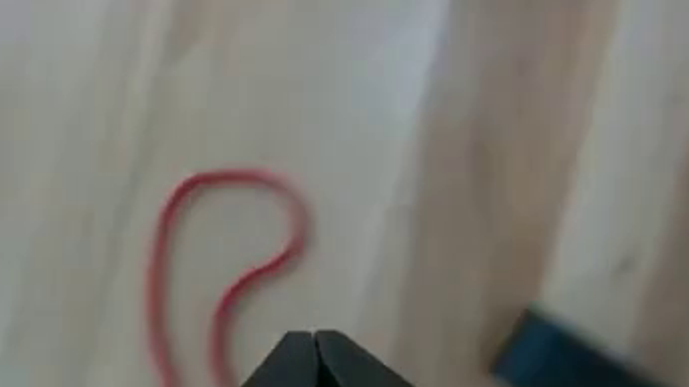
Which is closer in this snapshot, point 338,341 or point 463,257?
point 338,341

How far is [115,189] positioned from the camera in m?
0.17

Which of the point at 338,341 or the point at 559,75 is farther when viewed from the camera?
the point at 559,75

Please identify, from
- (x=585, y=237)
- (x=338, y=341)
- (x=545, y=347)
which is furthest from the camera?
(x=585, y=237)

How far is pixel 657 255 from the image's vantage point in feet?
0.59

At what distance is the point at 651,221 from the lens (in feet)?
0.59

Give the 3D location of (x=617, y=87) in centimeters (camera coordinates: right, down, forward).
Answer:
(7.1, -2.7, 18.5)

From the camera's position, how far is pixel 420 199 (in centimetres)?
17.6

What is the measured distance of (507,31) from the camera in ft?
0.60

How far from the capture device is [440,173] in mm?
177

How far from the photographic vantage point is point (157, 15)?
17.6 cm

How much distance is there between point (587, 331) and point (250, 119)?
104 millimetres

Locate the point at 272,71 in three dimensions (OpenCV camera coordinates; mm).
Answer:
(-20, -33, 177)

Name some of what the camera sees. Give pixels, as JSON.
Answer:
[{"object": "red band", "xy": [217, 293]}]

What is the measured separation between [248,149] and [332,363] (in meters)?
0.10

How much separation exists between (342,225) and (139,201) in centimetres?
5.4

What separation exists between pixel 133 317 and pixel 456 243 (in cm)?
8.7

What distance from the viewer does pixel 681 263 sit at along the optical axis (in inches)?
7.10
